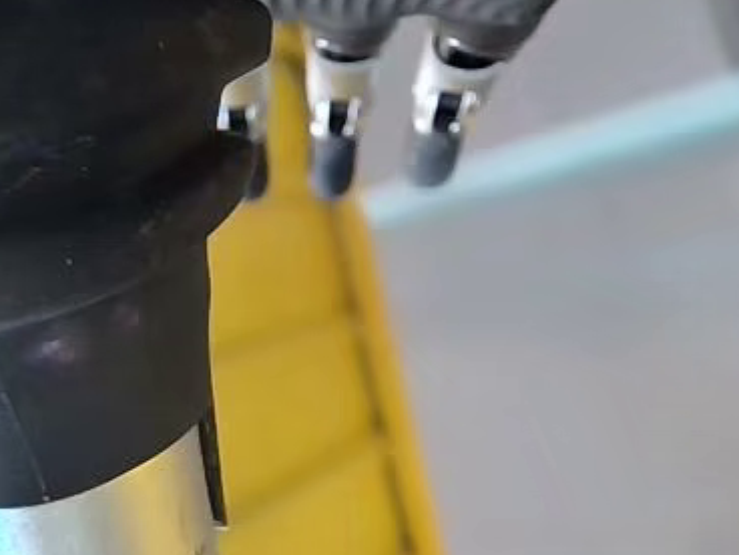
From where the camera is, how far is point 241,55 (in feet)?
0.218

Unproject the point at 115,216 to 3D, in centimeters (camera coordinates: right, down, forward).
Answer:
(-2.6, -0.6, 5.8)

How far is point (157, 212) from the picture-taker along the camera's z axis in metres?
0.061

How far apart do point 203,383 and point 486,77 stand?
0.328ft

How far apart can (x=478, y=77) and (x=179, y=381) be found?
103 mm

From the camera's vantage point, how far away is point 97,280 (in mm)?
59

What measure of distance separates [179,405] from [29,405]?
2.0 centimetres

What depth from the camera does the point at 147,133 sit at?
5.9 cm

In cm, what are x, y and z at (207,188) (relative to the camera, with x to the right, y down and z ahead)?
(-1.8, -1.0, 6.6)

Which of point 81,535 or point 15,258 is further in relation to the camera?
point 81,535

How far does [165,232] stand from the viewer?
6.2 centimetres

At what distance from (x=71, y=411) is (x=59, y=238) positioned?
25mm

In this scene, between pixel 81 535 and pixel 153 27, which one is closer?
pixel 153 27

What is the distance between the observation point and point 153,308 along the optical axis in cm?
6.9

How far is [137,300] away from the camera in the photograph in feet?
0.220

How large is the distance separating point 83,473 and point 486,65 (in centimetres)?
11.5

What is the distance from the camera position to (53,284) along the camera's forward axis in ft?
0.183

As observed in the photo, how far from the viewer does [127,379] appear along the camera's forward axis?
7.1 cm

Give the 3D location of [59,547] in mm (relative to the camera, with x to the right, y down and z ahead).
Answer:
(-43, 38, 80)

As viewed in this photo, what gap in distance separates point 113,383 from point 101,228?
0.074 ft
